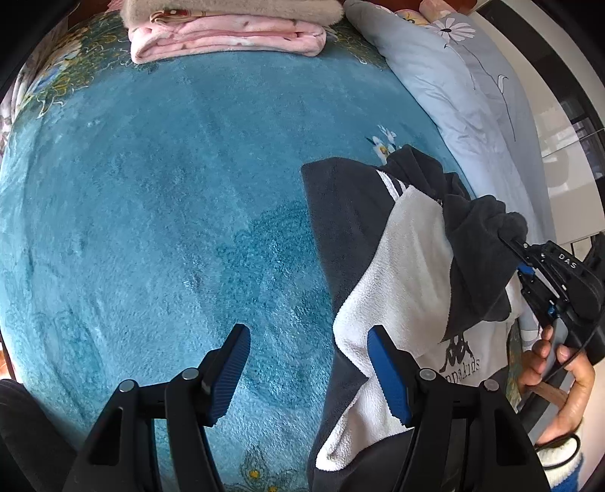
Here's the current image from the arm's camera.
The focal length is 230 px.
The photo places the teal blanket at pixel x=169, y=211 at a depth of 0.172 meters.
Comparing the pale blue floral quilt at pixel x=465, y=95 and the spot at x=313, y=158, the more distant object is the pale blue floral quilt at pixel x=465, y=95.
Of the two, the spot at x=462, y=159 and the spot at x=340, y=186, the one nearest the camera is the spot at x=340, y=186.
